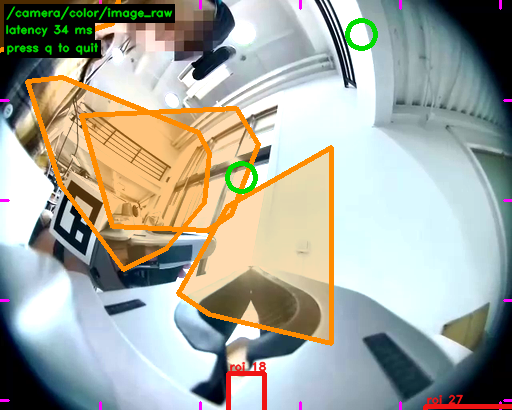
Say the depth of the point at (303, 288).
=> 7 cm
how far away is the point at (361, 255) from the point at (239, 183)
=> 177 cm
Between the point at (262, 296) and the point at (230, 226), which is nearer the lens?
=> the point at (262, 296)
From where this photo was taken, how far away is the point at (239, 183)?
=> 194 cm
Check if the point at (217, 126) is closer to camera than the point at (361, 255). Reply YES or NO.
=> NO
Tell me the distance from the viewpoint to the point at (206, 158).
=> 322 cm
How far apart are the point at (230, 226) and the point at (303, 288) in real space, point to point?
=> 161 cm
